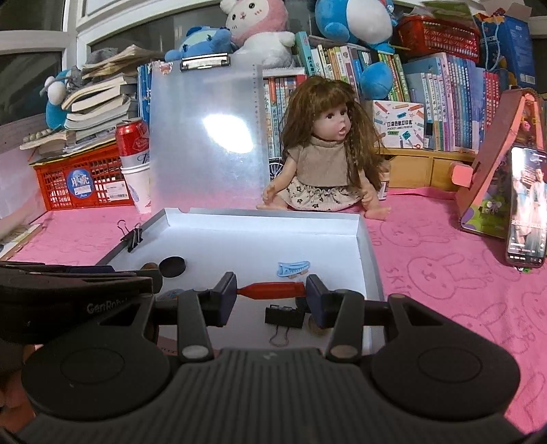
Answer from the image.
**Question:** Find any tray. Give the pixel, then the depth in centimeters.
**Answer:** (x=260, y=219), 35.8 centimetres

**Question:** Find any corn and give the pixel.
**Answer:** I'd need a view that shows the corn, and this one doesn't.

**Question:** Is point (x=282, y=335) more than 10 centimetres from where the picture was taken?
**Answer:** Yes

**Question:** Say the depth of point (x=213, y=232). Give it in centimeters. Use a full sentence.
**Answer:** Measured from the camera, point (x=213, y=232) is 36.7 centimetres away.

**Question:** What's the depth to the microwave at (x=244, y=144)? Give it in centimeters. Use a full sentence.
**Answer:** I can't see the microwave here.

